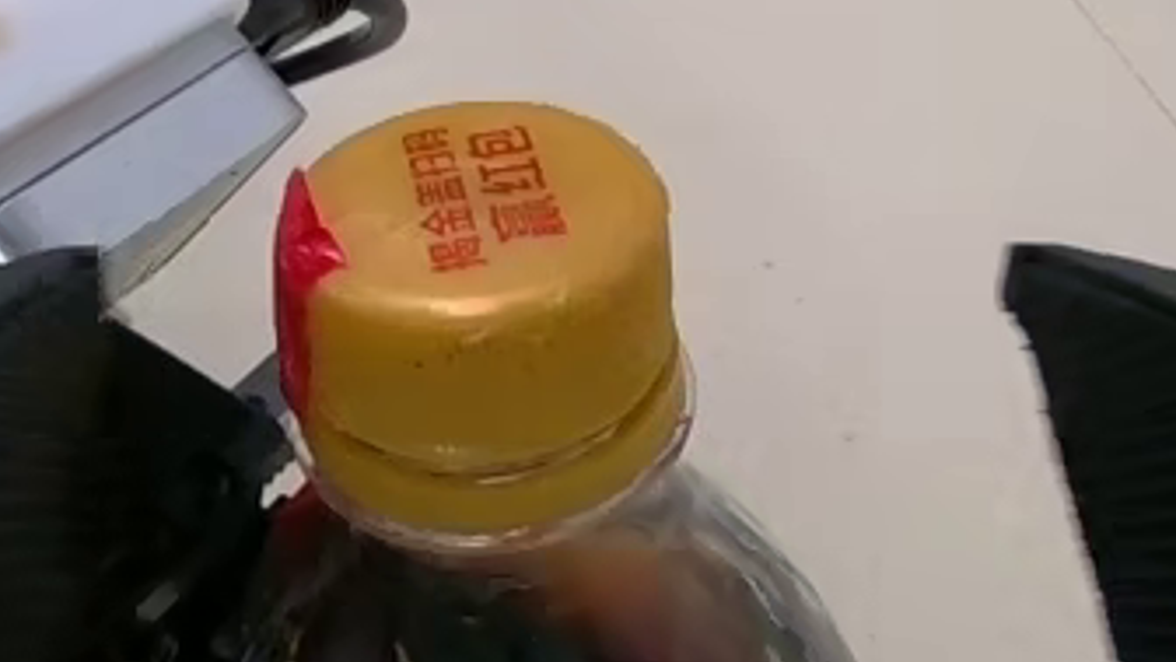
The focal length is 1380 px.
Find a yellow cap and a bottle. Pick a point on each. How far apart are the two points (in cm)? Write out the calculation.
Yellow cap: pixel (477, 278), depth ≈ 9.0 cm
Bottle: pixel (477, 639), depth ≈ 10.1 cm
Difference in the image plane ≈ 2.8 cm
Depth difference = 10.1 - 9.0 = 1.1 cm
Distance = √(difference in the image plane² + depth difference²) = √(2.8² + 1.1²) = 3.0 cm
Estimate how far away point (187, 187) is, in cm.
12.6
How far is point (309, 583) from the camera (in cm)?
10.9
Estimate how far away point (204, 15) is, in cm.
13.5
